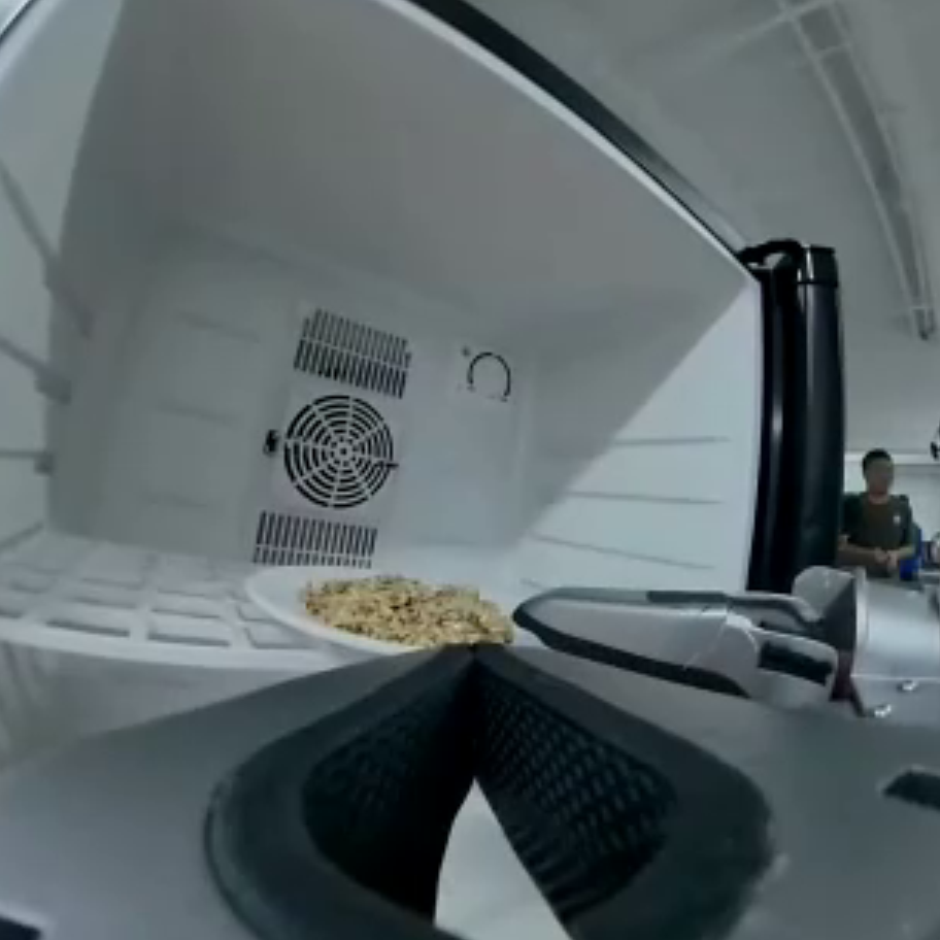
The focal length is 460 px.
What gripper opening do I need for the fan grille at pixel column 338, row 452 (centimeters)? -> Close to 8.0 centimeters.
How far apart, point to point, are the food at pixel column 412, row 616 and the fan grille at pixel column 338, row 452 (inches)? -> Roughly 6.8 inches in a straight line.
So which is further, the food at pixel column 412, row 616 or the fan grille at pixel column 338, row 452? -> Probably the fan grille.
